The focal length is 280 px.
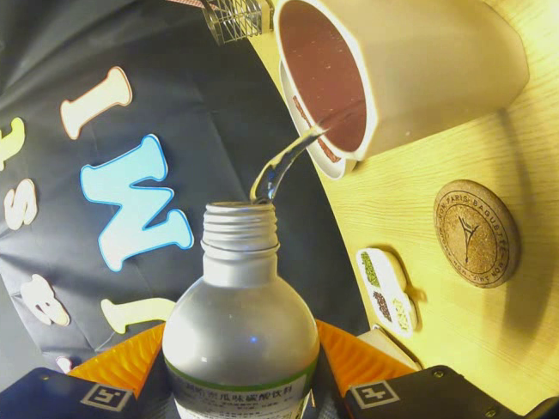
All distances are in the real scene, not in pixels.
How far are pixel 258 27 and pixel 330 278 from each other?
637 millimetres

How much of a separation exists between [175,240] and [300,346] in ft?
2.042

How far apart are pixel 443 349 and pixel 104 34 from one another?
128.0cm

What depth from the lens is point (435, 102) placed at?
0.085 metres

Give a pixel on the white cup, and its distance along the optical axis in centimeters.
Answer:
(414,77), 7.6 centimeters

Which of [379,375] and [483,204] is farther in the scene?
[483,204]

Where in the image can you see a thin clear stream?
(286,165)

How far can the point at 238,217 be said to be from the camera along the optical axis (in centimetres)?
9.7

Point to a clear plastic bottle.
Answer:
(240, 327)

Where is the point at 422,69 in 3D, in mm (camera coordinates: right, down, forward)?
(50, -53, 75)

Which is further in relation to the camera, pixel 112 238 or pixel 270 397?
pixel 112 238

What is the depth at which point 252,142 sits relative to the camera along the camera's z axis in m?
0.658

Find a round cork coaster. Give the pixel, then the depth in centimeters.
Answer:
(476, 233), 19.0 centimeters

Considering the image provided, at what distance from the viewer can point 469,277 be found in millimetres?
214

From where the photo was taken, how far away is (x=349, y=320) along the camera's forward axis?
65.8 centimetres

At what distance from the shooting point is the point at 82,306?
68.0 cm

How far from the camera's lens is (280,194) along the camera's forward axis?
2.154 ft

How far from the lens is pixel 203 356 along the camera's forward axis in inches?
3.31

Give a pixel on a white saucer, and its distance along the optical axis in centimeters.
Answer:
(325,160), 43.6 centimeters

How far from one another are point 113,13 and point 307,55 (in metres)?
1.000

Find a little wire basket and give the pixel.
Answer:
[238, 16]

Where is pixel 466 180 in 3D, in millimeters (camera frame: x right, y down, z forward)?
(151, -26, 188)

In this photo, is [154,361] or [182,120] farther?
[182,120]
